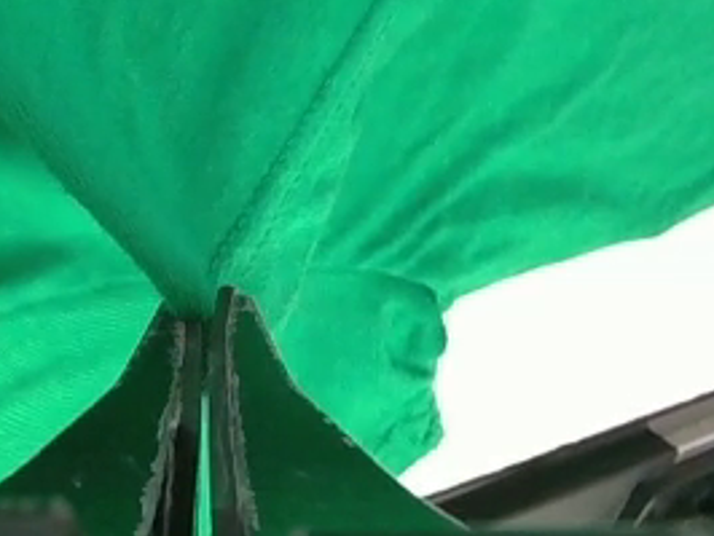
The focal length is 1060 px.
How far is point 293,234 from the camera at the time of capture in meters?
0.220

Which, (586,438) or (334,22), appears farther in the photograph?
(586,438)

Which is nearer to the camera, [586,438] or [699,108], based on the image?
[699,108]

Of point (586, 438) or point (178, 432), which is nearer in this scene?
point (178, 432)

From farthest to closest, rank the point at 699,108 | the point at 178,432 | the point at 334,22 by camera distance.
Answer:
1. the point at 699,108
2. the point at 334,22
3. the point at 178,432

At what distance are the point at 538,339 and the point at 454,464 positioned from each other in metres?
0.055

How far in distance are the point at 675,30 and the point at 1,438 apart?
0.210 meters

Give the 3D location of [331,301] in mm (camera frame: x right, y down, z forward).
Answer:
(-7, 8, 263)

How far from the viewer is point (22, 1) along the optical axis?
161mm

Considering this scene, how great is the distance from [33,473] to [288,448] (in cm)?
2.2

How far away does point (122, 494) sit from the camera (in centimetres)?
8.0

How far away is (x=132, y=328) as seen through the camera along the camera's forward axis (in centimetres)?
22.7

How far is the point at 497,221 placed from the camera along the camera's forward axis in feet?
0.956

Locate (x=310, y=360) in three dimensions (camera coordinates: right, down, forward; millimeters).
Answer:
(-13, 24, 274)

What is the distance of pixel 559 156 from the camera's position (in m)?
0.299

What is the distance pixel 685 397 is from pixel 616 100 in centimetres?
23.0

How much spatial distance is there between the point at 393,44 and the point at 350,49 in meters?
0.016

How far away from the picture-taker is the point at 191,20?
18.4cm

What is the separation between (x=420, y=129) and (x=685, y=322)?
0.745ft

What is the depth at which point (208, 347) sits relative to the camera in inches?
4.83

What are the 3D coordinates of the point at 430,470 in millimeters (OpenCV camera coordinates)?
(24, 69, 373)

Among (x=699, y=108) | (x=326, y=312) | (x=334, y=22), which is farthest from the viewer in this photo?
(x=699, y=108)

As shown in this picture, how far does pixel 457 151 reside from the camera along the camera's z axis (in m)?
0.266
